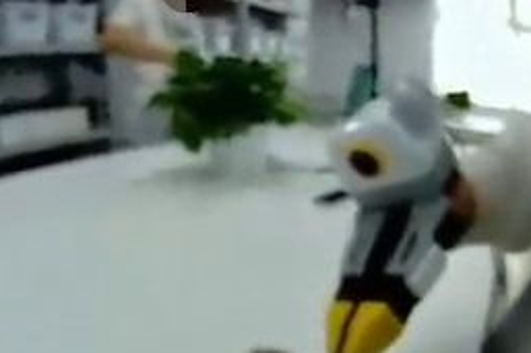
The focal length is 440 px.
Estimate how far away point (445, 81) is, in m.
4.21
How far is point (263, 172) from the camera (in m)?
1.07
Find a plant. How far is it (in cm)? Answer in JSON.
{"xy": [217, 98], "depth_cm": 92.6}
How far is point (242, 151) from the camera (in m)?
1.00
